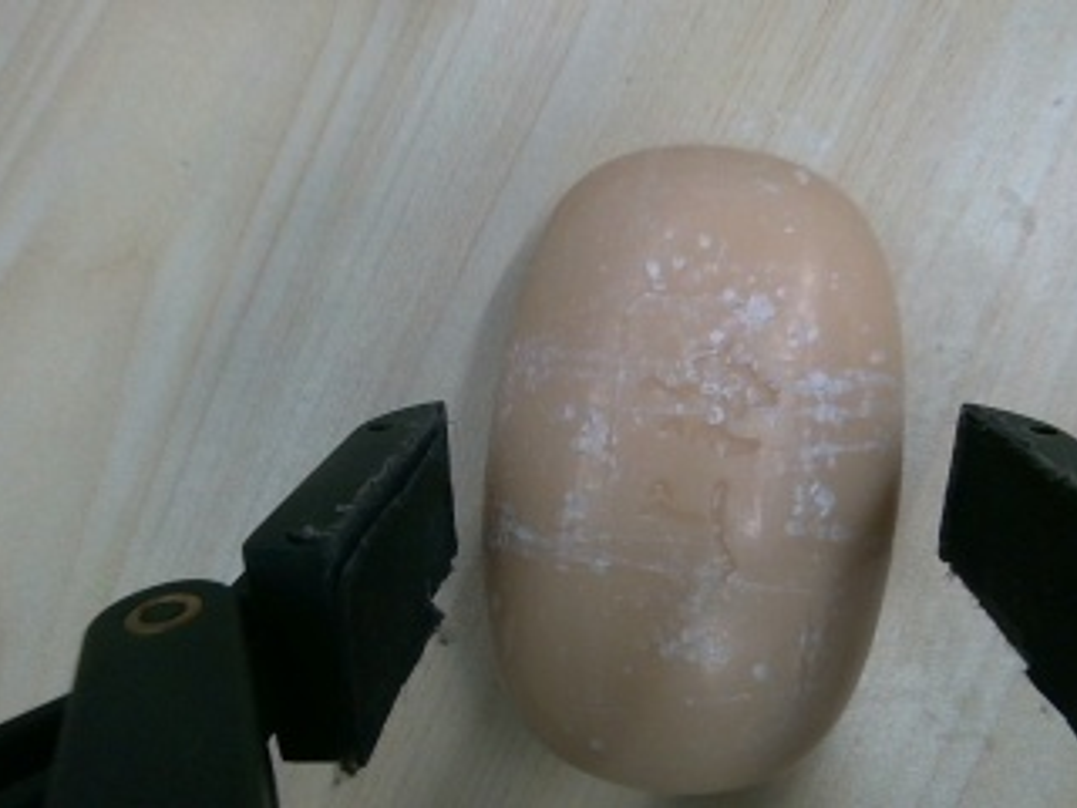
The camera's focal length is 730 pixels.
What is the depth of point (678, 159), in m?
0.104
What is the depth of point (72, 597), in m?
0.120
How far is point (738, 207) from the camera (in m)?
0.099
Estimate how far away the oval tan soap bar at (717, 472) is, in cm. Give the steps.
True size ≈ 5.5 cm
Edge pixels: (493, 454), (895, 487)
Size in pixels = √((895 − 493)² + (487 − 454)²) = 403 px
Depth = focal length × true size / size in pixels = 730 × 5.5 / 403 = 10.0 cm
